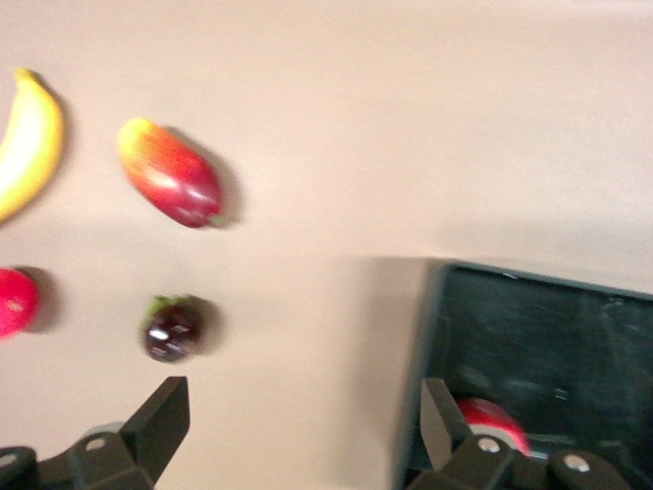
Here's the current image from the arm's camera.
wrist image vertical delta from the gripper axis to the yellow banana:
14.9cm up.
TCP lateral offset to the plain red fruit @ [18, 293]:
30.8cm left.
the plain red fruit @ [18, 293] range from camera:
40.0cm.
fingertip plane to the yellow banana:
24.6cm.
the yellow banana left-right relation to gripper:
Left.
